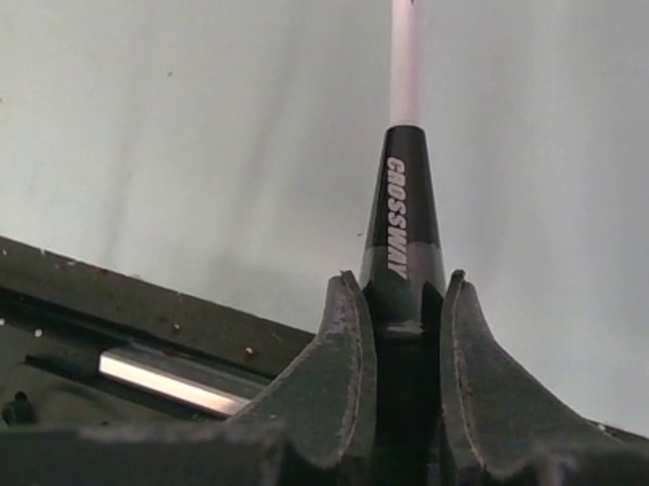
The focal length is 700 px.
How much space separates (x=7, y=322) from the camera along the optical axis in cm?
31.4

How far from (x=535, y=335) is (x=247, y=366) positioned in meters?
0.12

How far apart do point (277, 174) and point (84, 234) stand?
0.09 m

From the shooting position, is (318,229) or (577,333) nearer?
(577,333)

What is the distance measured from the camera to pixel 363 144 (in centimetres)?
26.1

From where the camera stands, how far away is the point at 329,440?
0.240 feet

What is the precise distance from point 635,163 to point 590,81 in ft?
0.11

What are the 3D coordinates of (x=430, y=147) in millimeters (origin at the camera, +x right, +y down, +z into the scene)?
(40, -35, 253)

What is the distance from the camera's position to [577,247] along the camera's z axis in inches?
9.34

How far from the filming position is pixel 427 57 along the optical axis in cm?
25.2

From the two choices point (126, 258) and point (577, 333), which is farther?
point (126, 258)

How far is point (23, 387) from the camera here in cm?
30.8

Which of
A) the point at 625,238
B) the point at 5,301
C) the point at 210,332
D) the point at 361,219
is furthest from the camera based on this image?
the point at 5,301

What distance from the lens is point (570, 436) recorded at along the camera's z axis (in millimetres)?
72

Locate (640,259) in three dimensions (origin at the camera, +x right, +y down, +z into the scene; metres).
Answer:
(0.110, 0.006, 0.231)

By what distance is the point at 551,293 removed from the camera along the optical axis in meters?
0.24

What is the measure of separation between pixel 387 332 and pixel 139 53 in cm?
21.5

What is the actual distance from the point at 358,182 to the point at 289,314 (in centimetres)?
5.8

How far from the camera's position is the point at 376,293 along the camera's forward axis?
0.425 ft

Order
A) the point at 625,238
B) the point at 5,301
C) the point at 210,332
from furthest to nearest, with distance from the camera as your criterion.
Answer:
the point at 5,301, the point at 210,332, the point at 625,238

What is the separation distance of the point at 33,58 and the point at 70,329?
0.11 m

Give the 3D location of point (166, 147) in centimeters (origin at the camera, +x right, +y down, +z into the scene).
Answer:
(-6.2, -3.9, 28.8)
